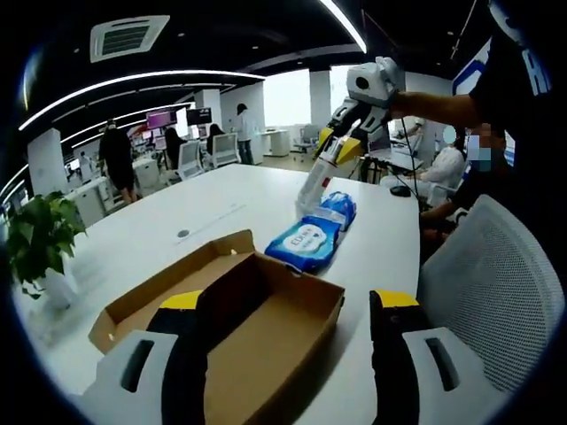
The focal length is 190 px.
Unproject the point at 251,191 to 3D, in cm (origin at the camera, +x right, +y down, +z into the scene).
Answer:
(-16.2, -8.1, 76.9)

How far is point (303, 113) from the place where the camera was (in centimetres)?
488.8

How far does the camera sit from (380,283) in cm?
31.8

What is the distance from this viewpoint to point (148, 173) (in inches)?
90.73

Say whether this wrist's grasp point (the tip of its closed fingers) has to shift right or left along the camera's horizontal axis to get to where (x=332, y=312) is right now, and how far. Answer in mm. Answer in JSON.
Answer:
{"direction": "right", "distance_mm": 50}

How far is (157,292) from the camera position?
0.892 ft

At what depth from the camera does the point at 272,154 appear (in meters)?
5.084

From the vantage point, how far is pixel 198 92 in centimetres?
514.7

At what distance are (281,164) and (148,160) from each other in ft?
9.526

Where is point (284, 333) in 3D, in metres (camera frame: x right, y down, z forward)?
(-0.008, 0.187, 0.243)

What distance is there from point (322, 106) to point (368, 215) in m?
4.980

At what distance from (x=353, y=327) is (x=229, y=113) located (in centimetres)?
732.1

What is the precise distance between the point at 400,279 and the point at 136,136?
6.776 m

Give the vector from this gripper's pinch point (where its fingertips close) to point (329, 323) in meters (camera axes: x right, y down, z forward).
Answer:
(0.048, 0.080, 0.062)

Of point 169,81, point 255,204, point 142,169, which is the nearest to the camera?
point 255,204

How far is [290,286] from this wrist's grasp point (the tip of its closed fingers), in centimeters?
16.1

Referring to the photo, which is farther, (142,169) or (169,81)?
(169,81)

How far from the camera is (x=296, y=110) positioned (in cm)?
493.9

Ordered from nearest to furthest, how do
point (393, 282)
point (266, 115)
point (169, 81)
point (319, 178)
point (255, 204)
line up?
point (319, 178)
point (393, 282)
point (255, 204)
point (169, 81)
point (266, 115)

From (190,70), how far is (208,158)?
103.89 inches

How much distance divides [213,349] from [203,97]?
710.6 centimetres

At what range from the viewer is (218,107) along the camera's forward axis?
579.7 cm

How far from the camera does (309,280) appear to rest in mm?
240

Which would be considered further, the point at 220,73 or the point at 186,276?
the point at 220,73

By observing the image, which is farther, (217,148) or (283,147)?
(283,147)

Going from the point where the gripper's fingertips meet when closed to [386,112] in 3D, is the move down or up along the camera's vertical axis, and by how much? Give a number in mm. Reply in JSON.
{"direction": "up", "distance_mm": 206}

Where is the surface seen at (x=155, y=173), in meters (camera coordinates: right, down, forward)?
(-2.166, -0.596, 2.410)
